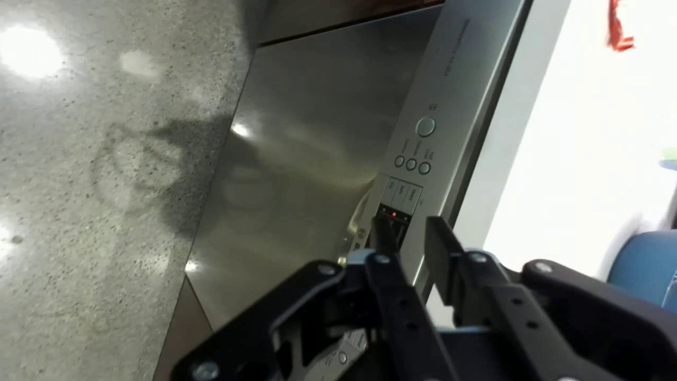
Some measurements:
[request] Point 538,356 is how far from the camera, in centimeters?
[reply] approx. 7.6 cm
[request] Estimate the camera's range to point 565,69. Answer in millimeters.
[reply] approx. 333 mm
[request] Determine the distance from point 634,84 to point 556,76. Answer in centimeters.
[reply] approx. 14.2 cm
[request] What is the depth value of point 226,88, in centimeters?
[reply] approx. 101.5 cm
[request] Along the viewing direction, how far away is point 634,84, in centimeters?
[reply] approx. 40.1 cm
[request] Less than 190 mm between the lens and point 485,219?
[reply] no
